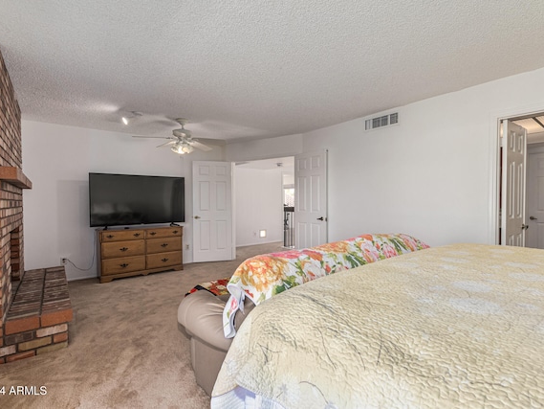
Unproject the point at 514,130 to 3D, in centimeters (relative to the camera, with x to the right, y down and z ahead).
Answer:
(247, -75, 286)

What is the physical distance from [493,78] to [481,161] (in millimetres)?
767

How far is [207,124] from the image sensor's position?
4.27 metres

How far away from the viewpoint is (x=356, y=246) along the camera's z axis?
177cm

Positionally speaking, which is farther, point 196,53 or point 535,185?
point 535,185

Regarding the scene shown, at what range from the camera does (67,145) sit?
4.48 m

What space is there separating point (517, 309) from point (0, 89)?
3.26 meters

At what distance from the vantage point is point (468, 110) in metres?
2.87

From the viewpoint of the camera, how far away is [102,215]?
4.50 meters

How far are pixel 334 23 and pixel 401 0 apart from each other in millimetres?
399

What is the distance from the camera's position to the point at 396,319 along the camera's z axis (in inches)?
32.4

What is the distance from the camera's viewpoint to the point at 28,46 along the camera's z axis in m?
2.17

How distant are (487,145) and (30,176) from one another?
5.64 metres

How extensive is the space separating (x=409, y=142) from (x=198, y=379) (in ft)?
10.4

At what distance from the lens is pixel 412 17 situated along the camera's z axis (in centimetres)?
175

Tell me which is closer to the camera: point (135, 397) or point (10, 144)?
point (135, 397)

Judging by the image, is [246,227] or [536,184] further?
[246,227]

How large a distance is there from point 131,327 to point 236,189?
5220 millimetres

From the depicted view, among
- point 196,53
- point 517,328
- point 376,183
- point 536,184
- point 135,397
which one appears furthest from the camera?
point 536,184

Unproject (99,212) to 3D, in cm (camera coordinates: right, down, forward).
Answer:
(-256, 12, 449)

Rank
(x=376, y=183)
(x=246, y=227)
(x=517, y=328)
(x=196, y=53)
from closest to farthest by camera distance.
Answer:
(x=517, y=328)
(x=196, y=53)
(x=376, y=183)
(x=246, y=227)

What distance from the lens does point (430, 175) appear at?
3200mm

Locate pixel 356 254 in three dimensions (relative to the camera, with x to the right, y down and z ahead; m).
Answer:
(0.50, 0.29, 1.70)
